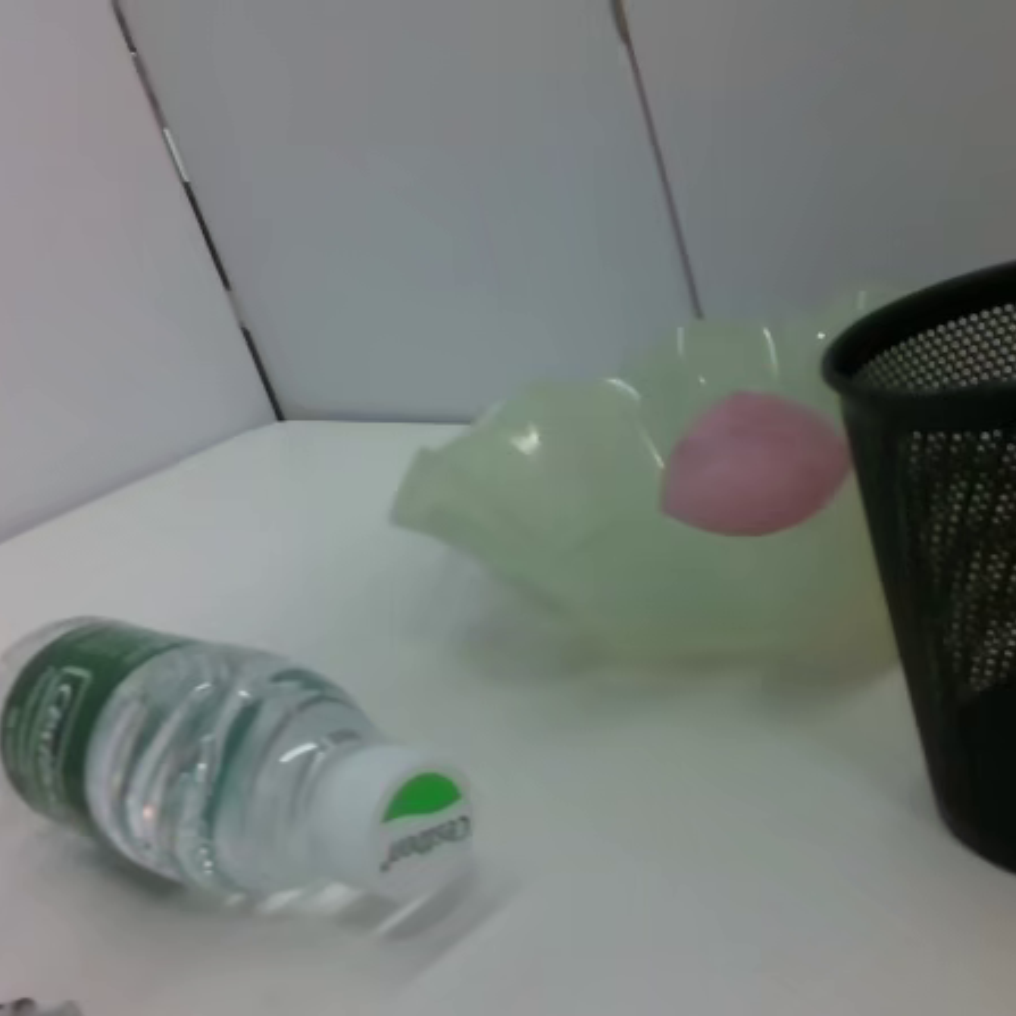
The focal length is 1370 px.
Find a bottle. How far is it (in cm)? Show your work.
Location: (219, 762)
Endpoints: (202, 887), (251, 651)
Size in the image = sqrt((251 - 202)^2 + (887 - 651)^2) = 241 px
Real size ≈ 5.8 cm
Depth = focal length * real size / size in the image = 1370 * 5.8 / 241 = 33.0 cm
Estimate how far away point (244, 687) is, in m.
0.332
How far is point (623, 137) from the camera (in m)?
0.563
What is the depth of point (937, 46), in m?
0.448
